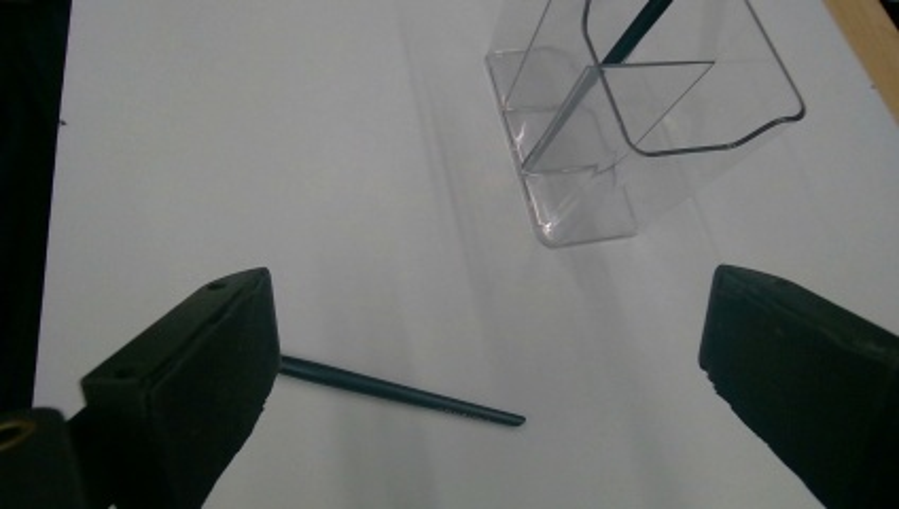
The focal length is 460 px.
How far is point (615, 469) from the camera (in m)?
0.202
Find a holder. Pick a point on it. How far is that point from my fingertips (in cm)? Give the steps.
Where the fingertips would meet: pixel (485, 281), depth ≈ 11.2 cm
Holder: pixel (645, 90), depth ≈ 19.2 cm
Ahead = object depth − fingertip depth = 19.2 − 11.2 = 8.0 cm
Right of the fingertips ≈ 7.4 cm
Down from the fingertips ≈ -7.5 cm
Total distance = √(ahead² + right² + down²) = √(8.0² + 7.4² + (-7.5)²) = 13.2 cm
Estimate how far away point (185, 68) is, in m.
0.234
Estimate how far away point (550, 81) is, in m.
0.200
